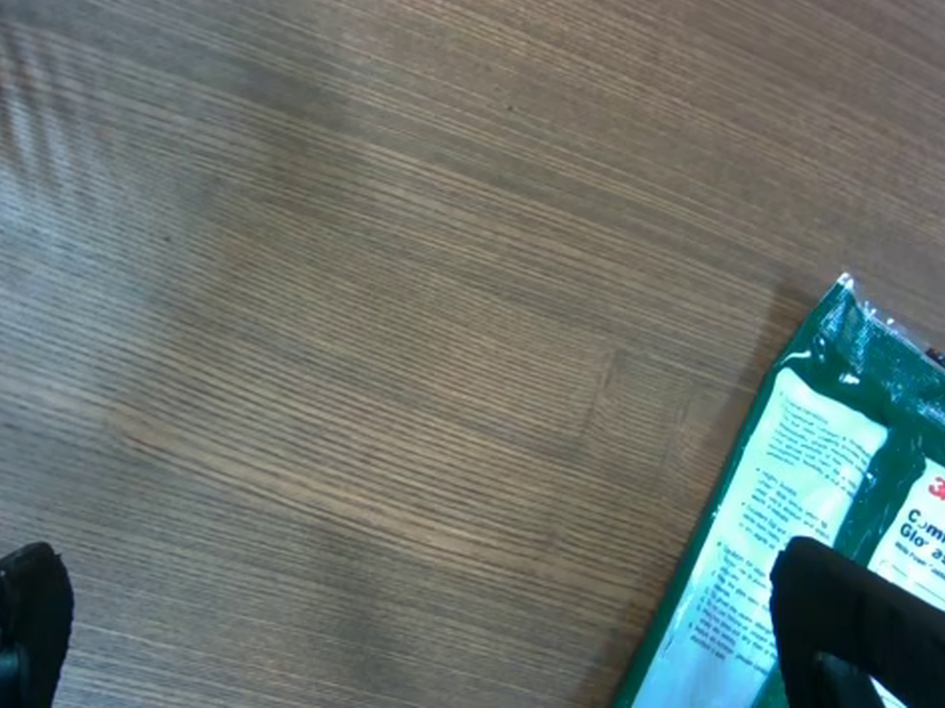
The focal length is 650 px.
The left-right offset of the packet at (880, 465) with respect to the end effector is 18.4 cm right.
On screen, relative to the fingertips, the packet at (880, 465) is higher.
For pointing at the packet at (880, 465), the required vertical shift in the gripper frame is down.
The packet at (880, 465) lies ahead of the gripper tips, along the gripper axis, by 14.7 cm.
